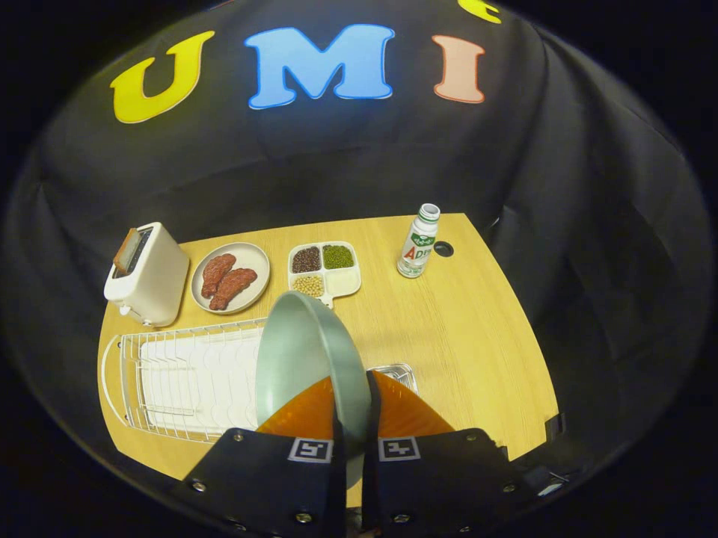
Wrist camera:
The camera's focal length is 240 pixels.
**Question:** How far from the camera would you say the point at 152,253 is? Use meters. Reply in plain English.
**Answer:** Maybe 0.370 m.

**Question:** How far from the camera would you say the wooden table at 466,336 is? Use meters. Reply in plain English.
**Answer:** Maybe 0.446 m.

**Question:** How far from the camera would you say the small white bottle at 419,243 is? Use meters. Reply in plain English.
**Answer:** Maybe 0.440 m.

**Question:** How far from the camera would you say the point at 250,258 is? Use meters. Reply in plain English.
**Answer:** Maybe 0.548 m.

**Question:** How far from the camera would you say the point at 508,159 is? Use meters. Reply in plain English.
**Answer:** Maybe 0.641 m.

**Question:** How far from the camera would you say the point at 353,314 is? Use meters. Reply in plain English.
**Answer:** Maybe 0.475 m.

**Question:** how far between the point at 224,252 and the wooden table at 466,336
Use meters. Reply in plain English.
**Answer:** Somewhere around 0.603 m.

